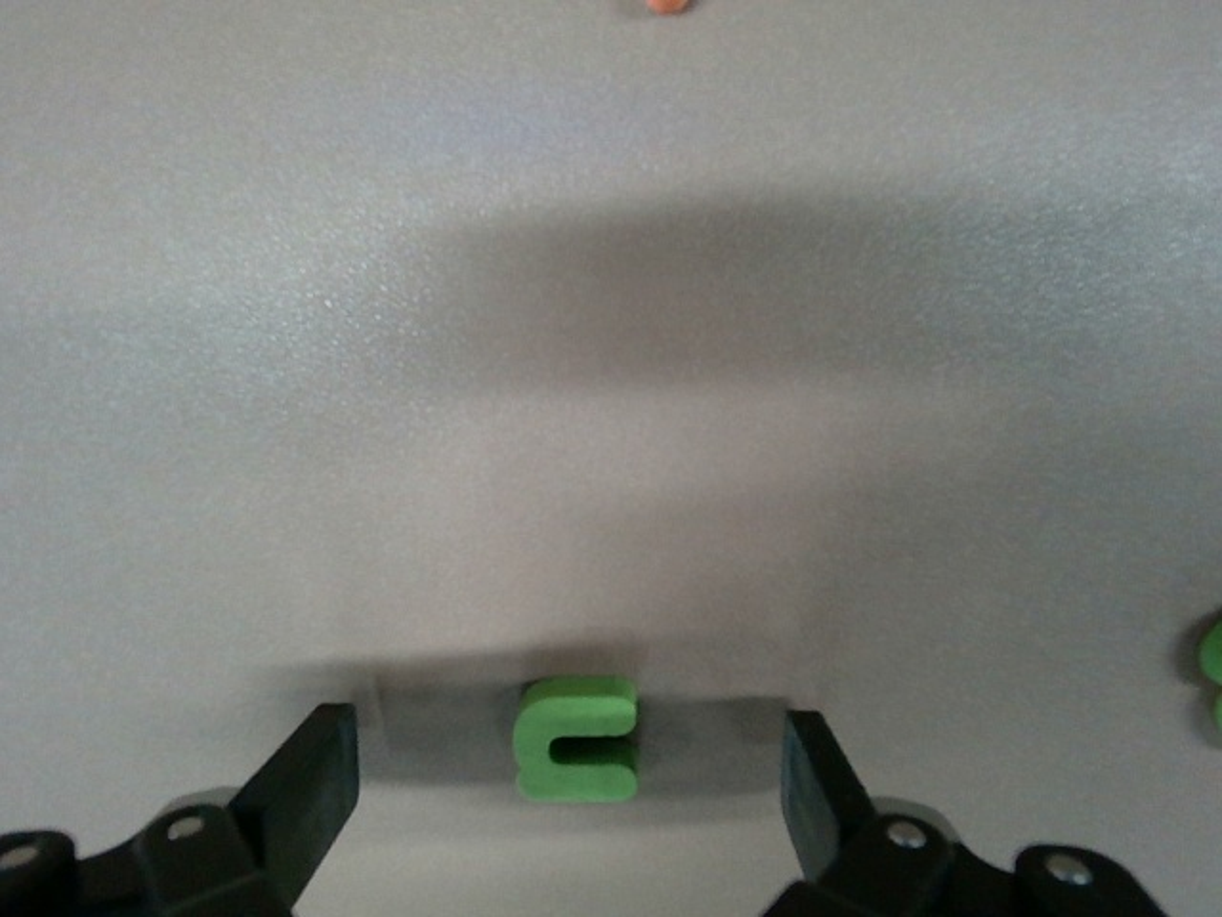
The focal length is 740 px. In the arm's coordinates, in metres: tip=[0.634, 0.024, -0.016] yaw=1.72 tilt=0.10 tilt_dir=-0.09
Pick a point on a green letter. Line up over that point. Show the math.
Green letter: at (571, 740)
Where the gripper would land: (570, 746)
Error right in the image ≈ 0.002 m
Error up in the image ≈ 0.009 m
Image right, in the arm's axes = (cos(yaw), sin(yaw)) = (cos(1.72), sin(1.72)) = (-0.149, 0.989)
Image up, in the arm's axes = (-sin(yaw), cos(yaw)) = (-0.989, -0.149)
Move = error right × image right + error up × image up = 0.002 × (-0.149, 0.989) + 0.009 × (-0.989, -0.149) = (-0.009, 0.001) m
Target = tip + move = (0.634, 0.024) + (-0.009, 0.001) = (0.625, 0.025) m
Length of the move = √((-0.009)² + 0.001²) = 0.009 m
Lined up to begin with (within 0.02 m)? 0.009 < 0.02, so yes
